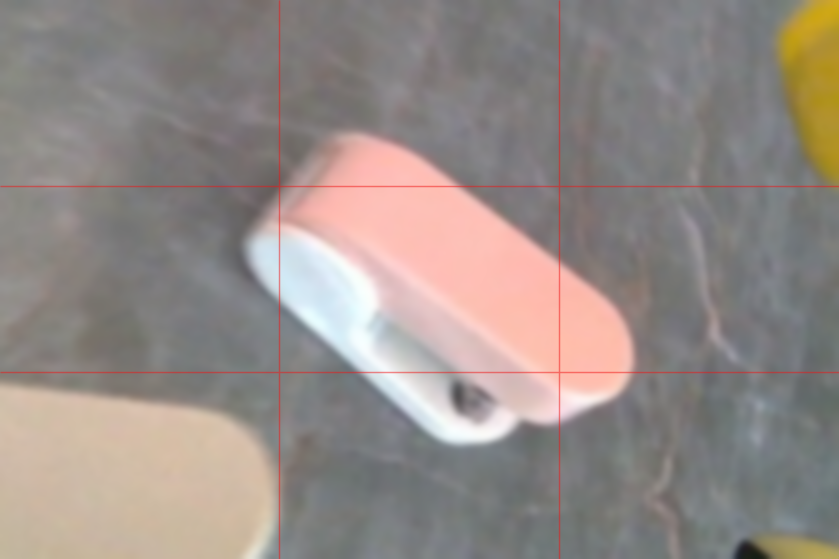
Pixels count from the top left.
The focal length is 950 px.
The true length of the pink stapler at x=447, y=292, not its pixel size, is 2.5 inches.
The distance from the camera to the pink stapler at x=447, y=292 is 6.2 inches.
